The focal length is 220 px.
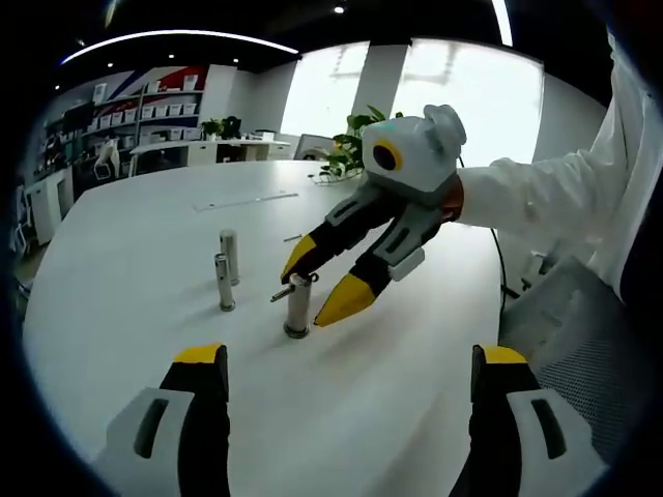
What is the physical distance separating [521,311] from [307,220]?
0.448 meters

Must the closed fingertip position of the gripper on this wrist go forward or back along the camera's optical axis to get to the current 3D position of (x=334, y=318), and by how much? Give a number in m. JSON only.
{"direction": "forward", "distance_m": 0.043}

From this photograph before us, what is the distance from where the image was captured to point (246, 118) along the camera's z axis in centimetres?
438.9

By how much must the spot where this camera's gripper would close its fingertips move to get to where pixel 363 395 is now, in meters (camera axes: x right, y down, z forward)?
(0.011, 0.063, 0.044)

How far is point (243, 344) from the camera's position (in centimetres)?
17.6

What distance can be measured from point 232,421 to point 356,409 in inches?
3.92

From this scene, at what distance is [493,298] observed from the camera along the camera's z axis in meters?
0.341

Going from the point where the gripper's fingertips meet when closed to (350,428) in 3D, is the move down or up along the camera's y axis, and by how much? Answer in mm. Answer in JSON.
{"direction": "down", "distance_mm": 77}

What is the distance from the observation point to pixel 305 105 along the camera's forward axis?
10.811ft

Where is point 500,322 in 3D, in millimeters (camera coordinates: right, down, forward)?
(264, 119, 294)

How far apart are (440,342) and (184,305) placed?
29.7 centimetres

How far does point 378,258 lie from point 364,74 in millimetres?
3376

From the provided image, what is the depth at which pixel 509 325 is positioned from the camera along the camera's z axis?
0.270m

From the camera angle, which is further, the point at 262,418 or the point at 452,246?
the point at 452,246

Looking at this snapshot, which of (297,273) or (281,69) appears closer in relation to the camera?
(297,273)

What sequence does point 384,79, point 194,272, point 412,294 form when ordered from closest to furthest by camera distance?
point 194,272
point 412,294
point 384,79

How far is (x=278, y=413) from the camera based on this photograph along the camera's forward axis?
12.9cm

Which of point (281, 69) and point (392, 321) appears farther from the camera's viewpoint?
point (281, 69)

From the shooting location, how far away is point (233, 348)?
16.9cm

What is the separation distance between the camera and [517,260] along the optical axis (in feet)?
6.125

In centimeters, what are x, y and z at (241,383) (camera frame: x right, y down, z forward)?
(-8.5, 10.7, 14.1)

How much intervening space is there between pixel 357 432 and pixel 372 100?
319.7 centimetres

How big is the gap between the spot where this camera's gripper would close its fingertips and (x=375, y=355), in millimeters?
99

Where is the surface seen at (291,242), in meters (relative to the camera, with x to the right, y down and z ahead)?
(-0.092, -0.017, 0.361)

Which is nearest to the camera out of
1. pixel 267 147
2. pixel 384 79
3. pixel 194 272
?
pixel 194 272

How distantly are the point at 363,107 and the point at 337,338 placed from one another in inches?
124.13

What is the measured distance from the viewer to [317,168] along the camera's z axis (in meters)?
1.136
